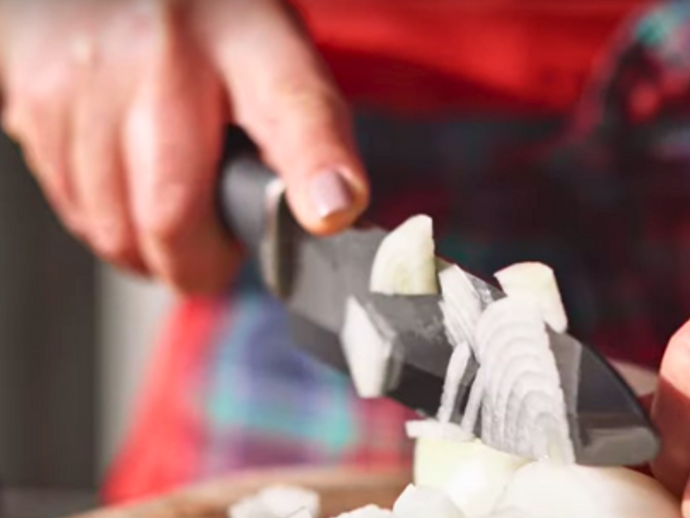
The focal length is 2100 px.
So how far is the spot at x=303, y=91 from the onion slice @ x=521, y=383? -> 9.8 inches
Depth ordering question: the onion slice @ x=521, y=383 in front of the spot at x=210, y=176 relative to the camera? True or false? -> True
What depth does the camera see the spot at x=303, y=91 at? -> 31.0 inches
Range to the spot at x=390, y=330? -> 24.6 inches
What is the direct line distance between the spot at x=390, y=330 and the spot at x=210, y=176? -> 9.2 inches
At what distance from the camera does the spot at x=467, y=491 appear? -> 24.6 inches
